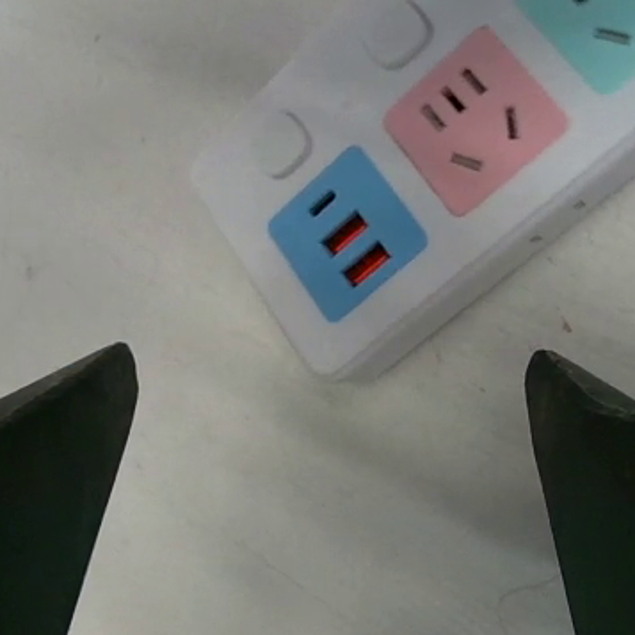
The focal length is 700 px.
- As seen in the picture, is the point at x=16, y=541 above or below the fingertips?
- below
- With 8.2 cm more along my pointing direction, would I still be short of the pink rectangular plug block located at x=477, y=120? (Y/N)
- N
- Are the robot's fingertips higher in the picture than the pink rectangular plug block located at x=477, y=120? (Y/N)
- N
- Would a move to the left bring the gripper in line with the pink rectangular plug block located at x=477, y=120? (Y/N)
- N
